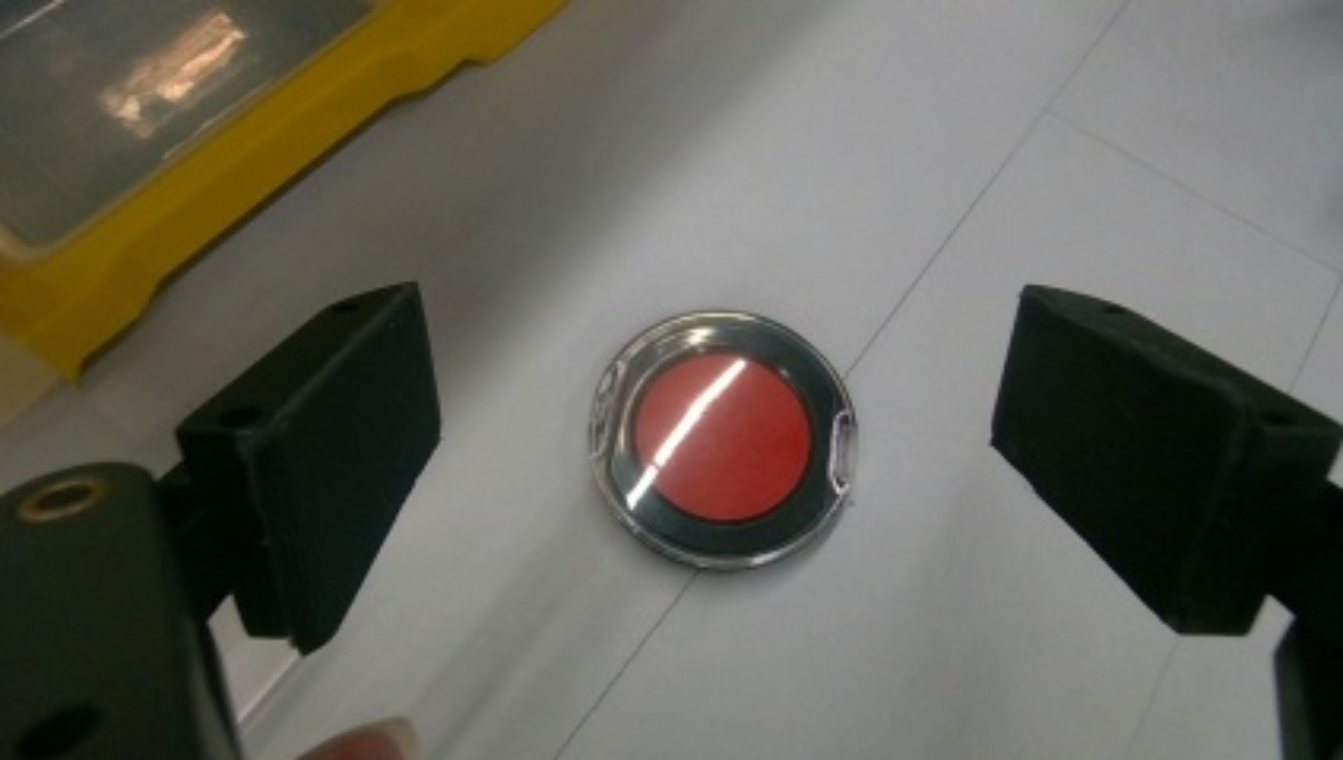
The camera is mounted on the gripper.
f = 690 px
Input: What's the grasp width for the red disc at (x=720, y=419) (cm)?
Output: 4.0 cm.
